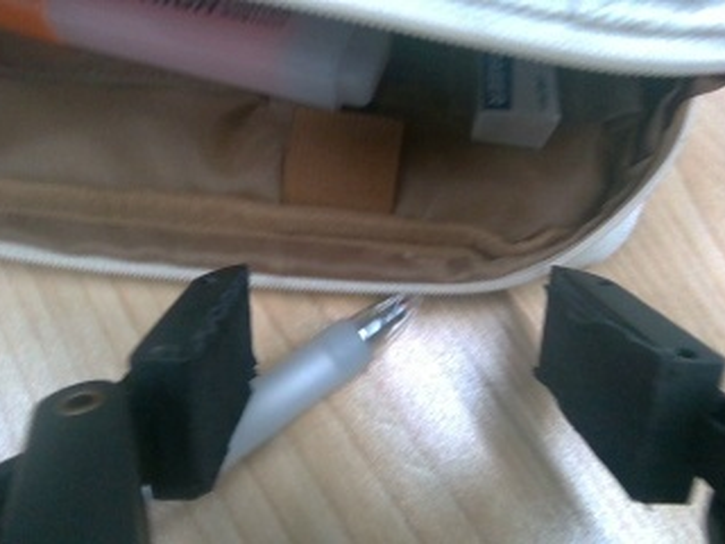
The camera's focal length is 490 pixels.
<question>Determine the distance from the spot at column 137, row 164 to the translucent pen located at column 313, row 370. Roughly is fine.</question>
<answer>7 centimeters</answer>
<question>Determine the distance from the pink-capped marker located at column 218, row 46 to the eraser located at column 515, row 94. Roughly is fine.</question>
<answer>7 centimeters</answer>
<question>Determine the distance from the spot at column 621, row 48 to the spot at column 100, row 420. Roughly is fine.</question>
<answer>8 centimeters</answer>
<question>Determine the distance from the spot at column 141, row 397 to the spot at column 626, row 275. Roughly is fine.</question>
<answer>11 centimeters</answer>
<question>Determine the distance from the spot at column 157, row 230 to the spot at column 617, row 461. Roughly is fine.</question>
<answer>10 centimeters</answer>
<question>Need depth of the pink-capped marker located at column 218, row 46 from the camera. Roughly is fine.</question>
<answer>11 centimeters</answer>
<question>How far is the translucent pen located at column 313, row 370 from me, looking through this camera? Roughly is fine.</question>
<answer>10 centimeters</answer>
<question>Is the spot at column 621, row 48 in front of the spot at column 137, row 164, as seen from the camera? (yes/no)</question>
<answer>Yes</answer>
